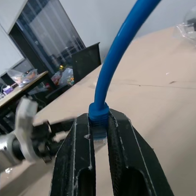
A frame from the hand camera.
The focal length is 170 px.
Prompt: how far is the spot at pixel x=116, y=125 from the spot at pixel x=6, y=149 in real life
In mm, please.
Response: 261 millimeters

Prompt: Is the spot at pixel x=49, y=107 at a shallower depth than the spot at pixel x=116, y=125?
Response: no

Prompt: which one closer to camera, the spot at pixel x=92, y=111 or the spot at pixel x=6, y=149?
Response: the spot at pixel x=92, y=111

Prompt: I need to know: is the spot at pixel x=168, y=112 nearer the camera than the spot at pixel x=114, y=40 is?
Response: no

